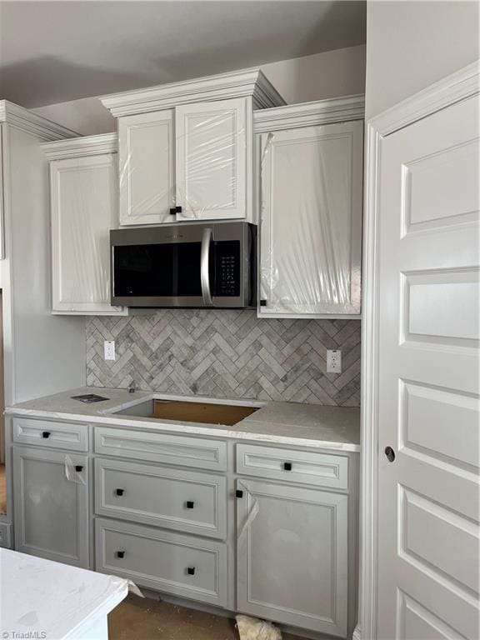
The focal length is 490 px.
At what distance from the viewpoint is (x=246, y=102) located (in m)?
2.29

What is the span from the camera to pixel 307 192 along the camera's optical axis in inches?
89.8

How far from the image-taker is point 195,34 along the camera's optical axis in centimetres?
236

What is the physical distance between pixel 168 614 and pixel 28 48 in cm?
289

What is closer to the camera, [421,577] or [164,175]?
[421,577]

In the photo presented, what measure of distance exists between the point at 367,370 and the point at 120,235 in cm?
146

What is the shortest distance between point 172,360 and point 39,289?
0.88 m

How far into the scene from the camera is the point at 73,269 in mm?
2824

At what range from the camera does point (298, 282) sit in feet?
7.56

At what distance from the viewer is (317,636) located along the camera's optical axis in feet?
6.90

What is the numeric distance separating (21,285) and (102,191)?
69cm

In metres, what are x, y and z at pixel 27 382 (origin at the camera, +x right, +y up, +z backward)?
(-1.20, -0.36, -2.77)

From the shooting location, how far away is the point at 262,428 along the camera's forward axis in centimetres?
215

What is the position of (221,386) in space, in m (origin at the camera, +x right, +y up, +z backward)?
(-0.11, -0.38, -2.81)

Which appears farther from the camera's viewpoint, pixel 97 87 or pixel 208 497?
pixel 97 87

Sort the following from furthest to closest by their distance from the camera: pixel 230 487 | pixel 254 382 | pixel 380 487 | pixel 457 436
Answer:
pixel 254 382 > pixel 230 487 > pixel 380 487 > pixel 457 436

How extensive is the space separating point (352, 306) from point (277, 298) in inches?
14.0

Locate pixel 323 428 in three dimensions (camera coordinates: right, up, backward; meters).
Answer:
(0.37, -0.48, -2.15)

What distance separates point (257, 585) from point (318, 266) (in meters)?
1.43

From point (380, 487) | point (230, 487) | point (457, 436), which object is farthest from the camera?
point (230, 487)

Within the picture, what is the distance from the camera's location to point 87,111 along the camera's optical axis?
320 cm

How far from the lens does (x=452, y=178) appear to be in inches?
58.2

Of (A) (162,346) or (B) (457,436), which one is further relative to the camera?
(A) (162,346)
